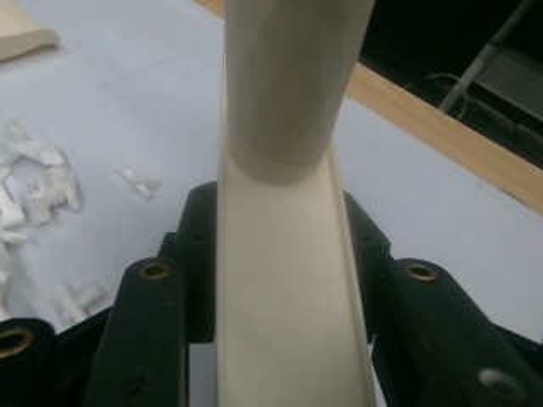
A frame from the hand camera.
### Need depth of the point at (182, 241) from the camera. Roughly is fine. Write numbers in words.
three inches

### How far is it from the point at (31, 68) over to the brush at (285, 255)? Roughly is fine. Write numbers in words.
ten inches

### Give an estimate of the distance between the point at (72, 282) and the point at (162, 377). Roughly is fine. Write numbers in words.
five inches

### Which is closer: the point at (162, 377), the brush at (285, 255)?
the point at (162, 377)

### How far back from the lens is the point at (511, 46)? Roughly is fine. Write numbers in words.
fifty inches

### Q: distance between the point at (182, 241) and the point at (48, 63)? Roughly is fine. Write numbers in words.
nine inches

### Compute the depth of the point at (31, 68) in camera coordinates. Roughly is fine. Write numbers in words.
nine inches

